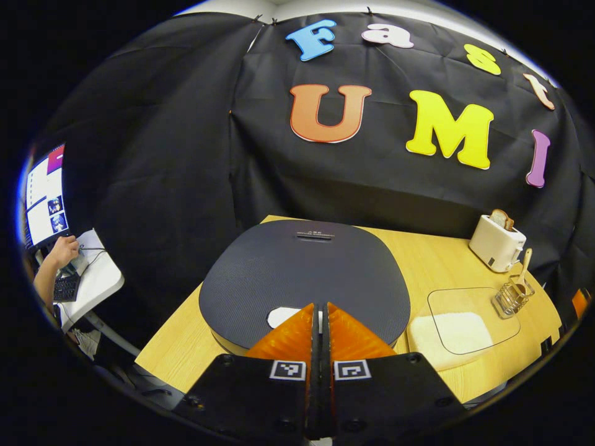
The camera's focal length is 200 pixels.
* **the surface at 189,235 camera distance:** 745 millimeters
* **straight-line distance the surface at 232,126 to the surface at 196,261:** 691 millimeters
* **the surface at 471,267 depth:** 420 millimeters
